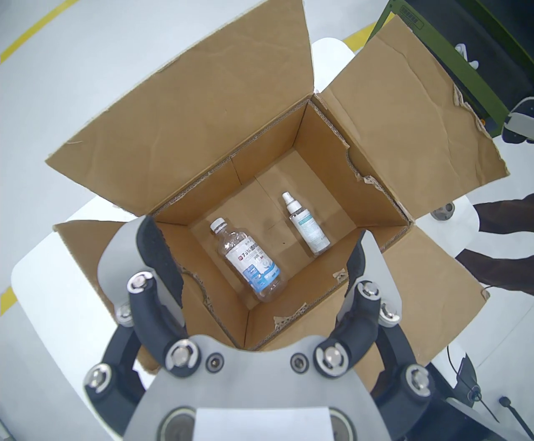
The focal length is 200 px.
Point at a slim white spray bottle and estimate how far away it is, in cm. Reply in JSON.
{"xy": [307, 223], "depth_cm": 38.9}
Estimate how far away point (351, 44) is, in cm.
114.7
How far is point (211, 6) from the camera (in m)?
1.158
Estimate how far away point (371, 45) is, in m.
0.228
